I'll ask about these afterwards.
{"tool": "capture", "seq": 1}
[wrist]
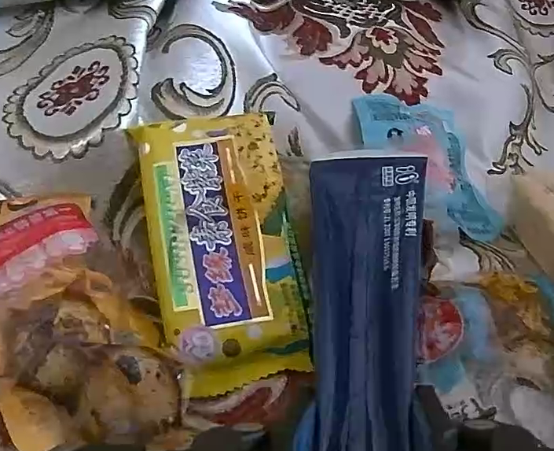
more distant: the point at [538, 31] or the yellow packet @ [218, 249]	point at [538, 31]
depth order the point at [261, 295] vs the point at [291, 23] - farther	point at [291, 23]
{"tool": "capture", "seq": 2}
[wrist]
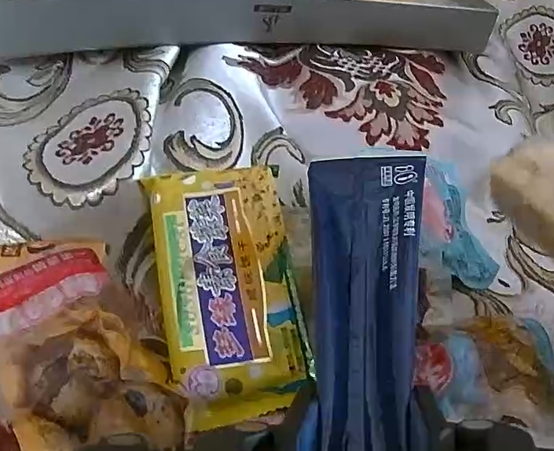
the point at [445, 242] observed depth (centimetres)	28.8
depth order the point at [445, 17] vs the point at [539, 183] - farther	point at [445, 17]
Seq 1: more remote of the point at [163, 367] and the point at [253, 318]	point at [253, 318]
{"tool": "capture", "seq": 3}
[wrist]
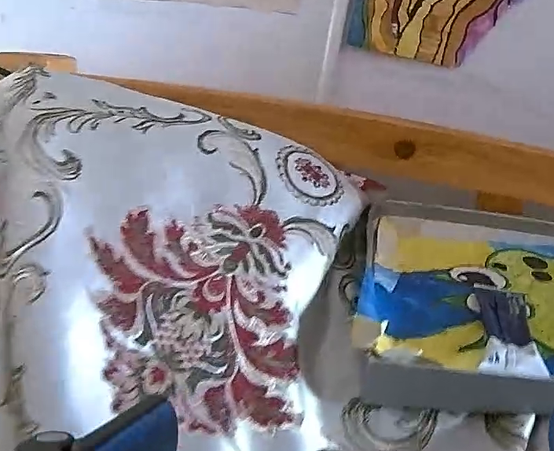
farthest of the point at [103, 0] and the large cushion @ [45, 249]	point at [103, 0]
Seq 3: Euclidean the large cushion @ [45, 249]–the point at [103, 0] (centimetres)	44.1
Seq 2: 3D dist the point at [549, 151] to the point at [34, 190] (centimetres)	22.6
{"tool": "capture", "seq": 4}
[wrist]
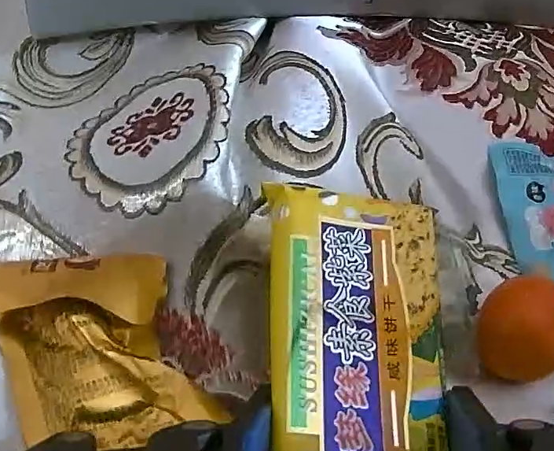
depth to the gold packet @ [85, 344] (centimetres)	16.0
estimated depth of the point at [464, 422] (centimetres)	12.0
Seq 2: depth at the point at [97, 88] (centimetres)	30.4
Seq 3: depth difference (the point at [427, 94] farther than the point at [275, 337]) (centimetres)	24.5
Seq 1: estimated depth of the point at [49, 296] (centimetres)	17.0
